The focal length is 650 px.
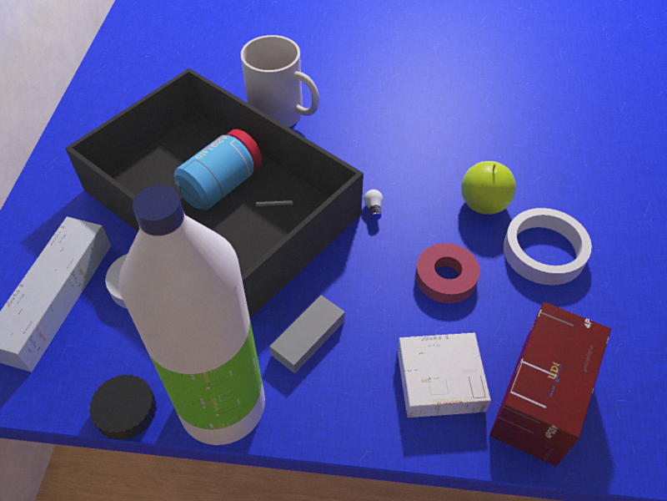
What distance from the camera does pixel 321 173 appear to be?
0.810m

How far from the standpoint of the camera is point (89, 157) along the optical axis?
81.4cm

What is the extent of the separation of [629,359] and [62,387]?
60.0 centimetres

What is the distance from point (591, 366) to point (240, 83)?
63.6 cm

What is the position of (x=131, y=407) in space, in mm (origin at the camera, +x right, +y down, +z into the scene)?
(-200, 155, 644)

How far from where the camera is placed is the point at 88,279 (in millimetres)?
756

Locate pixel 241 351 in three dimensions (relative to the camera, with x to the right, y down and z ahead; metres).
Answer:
(-0.076, 0.082, 0.535)

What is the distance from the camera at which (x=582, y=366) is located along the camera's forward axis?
610 millimetres

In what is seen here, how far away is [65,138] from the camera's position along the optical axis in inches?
35.51

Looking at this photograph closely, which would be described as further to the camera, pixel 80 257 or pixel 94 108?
pixel 94 108

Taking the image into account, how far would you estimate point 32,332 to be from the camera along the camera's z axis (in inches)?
26.46

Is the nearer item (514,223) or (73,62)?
(514,223)

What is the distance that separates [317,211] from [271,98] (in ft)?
0.734

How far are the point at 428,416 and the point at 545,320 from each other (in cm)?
15.1

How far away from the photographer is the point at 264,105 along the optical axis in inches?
34.59

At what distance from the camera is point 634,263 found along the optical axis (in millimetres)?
774

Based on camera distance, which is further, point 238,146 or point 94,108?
point 94,108
